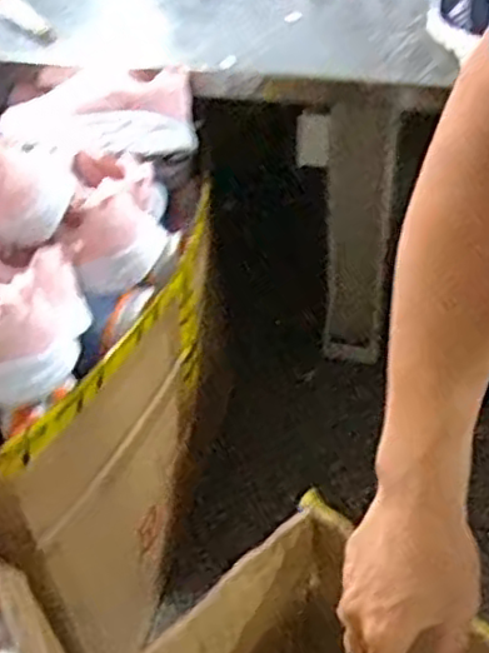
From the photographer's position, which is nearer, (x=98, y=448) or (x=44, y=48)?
(x=98, y=448)

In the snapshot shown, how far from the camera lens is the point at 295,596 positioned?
0.740 meters

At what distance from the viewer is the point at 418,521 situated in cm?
44.8

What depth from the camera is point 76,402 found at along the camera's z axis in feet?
2.569

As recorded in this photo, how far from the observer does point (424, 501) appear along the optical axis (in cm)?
44.5

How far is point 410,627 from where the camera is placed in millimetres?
462

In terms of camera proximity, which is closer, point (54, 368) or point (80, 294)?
point (54, 368)

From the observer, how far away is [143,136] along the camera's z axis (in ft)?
3.046

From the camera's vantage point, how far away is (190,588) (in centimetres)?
132.9

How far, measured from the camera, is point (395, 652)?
0.467 m

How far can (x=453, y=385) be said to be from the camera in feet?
1.396

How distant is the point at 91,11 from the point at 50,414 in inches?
25.60

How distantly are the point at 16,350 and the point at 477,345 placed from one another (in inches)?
18.33

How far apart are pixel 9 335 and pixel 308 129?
0.625 meters

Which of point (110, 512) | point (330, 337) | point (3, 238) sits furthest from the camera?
point (330, 337)

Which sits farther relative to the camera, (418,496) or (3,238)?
(3,238)

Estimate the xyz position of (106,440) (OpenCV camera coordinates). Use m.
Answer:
(-0.152, 0.126, 0.896)

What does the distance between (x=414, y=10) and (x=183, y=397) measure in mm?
588

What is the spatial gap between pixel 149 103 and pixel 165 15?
256 millimetres

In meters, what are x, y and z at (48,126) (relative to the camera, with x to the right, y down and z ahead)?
(-0.232, -0.236, 0.937)

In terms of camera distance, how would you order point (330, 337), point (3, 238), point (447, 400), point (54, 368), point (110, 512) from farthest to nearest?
1. point (330, 337)
2. point (110, 512)
3. point (3, 238)
4. point (54, 368)
5. point (447, 400)

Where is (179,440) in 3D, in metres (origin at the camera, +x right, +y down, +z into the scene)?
(-0.087, 0.154, 1.088)
